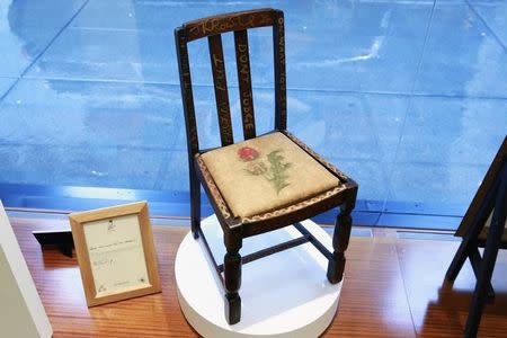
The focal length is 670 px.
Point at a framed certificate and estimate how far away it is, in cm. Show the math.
Location: (115, 252)
Edges: (107, 207), (123, 299)
Apparent size = √((123 - 107)² + (299 - 207)²) = 93 px
True size ≈ 33.4 cm
Depth = focal length · true size / apparent size = 670 · 33.4 / 93 = 240.6 cm
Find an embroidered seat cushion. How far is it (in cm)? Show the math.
Location: (266, 175)
Edges: (210, 172), (337, 178)
Apparent size = √((337 - 210)² + (178 - 172)²) = 127 px
True size ≈ 41.6 cm
Depth = focal length · true size / apparent size = 670 · 41.6 / 127 = 219.5 cm
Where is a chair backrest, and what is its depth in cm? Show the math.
Location: (242, 68)
Edges: (222, 144), (242, 11)
Apparent size = √((242 - 222)² + (144 - 11)²) = 134 px
True size ≈ 45.2 cm
Depth = focal length · true size / apparent size = 670 · 45.2 / 134 = 226.0 cm
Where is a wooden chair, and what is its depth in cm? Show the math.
Location: (256, 160)
Edges: (215, 16), (330, 282)
Apparent size = √((330 - 215)² + (282 - 16)²) = 290 px
True size ≈ 94.4 cm
Depth = focal length · true size / apparent size = 670 · 94.4 / 290 = 218.1 cm
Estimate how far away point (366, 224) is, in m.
2.97
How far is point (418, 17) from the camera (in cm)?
292.1
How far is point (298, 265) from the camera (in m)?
2.54
